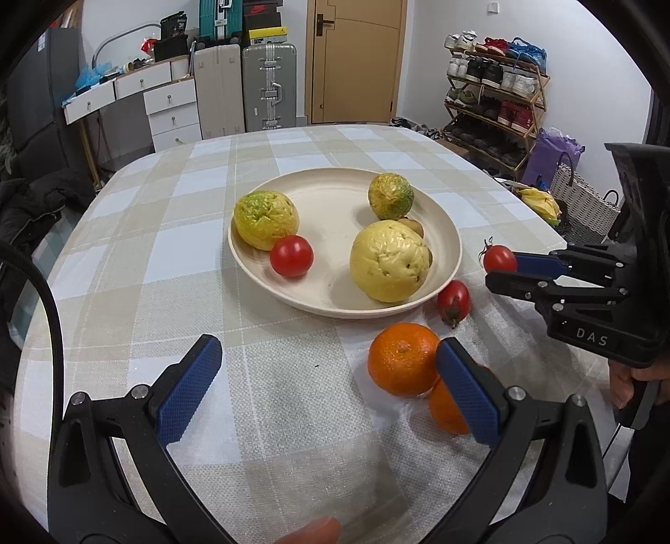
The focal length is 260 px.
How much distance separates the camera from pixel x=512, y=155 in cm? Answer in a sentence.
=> The scene depth at pixel x=512, y=155 is 131.7 centimeters.
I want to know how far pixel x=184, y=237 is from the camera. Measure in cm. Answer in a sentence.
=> Looking through the camera, pixel x=184, y=237 is about 25.8 centimeters away.
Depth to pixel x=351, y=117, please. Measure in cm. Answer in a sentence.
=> Pixel x=351, y=117 appears at a camera distance of 243.9 centimeters.
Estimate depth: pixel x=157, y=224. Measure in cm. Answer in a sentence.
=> In this image, the depth of pixel x=157, y=224 is roughly 27.5 centimeters.
